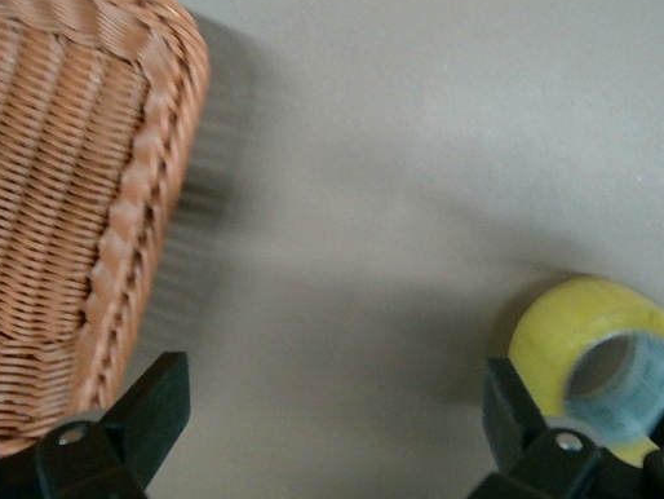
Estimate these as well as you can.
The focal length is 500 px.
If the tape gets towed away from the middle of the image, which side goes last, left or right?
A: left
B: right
A: left
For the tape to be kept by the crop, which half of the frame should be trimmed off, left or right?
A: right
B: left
B: left
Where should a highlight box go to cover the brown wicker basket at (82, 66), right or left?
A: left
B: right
A: left
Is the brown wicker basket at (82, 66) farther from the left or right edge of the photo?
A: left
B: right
B: right
